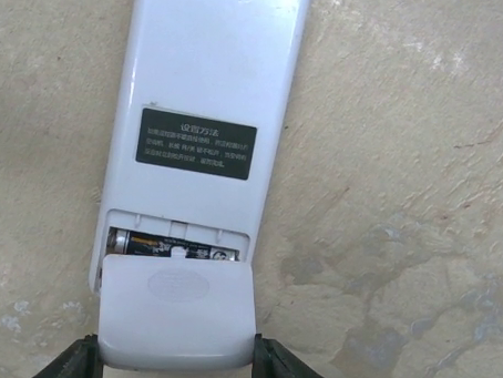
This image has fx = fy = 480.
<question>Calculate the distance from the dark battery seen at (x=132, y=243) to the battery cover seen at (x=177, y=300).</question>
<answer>2.8 centimetres</answer>
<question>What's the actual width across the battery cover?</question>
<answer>4.7 centimetres</answer>
